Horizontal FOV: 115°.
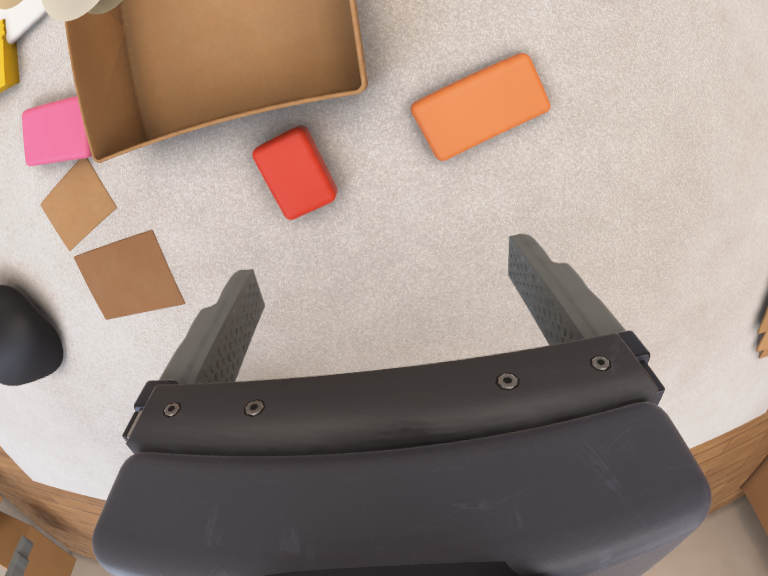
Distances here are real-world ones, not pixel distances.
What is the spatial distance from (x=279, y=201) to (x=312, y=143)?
0.08m

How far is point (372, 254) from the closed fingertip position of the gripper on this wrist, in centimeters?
34.7

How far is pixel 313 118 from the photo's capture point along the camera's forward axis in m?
0.41

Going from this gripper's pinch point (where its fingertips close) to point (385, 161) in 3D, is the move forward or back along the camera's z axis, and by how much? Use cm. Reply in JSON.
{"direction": "forward", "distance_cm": 28.2}

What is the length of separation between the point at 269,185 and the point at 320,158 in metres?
0.07

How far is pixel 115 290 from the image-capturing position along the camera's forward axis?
52.3 cm

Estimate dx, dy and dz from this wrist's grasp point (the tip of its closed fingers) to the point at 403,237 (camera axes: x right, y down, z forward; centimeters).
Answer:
(2.6, -5.9, 33.3)

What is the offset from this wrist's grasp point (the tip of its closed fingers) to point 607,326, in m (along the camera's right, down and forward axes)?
(0.064, 0.018, -0.068)

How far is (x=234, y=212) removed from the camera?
47.1cm

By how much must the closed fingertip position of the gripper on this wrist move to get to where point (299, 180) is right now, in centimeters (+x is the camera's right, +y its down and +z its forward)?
(-9.6, -11.6, 25.5)

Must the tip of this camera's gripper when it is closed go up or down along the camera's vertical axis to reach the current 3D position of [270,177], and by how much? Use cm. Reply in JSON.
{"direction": "up", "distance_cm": 12.0}

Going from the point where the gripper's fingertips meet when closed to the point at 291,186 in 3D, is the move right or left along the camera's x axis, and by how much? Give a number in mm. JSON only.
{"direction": "left", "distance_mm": 106}

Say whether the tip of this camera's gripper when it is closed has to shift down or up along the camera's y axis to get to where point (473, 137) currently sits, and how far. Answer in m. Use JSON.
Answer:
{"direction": "up", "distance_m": 0.167}

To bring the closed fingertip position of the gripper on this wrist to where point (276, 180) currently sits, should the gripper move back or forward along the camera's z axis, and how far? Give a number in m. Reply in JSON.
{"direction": "forward", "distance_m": 0.253}

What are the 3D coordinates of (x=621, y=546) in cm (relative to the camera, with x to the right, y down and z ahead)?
(3.4, 3.7, 3.8)

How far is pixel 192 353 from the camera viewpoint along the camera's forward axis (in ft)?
0.36

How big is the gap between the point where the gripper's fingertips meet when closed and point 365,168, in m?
0.32

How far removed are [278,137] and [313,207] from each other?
92 millimetres

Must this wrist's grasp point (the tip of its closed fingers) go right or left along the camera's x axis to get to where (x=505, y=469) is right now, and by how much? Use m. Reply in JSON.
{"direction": "right", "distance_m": 0.020}

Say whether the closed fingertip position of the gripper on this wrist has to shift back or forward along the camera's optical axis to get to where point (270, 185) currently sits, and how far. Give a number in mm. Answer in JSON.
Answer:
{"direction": "forward", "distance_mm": 257}
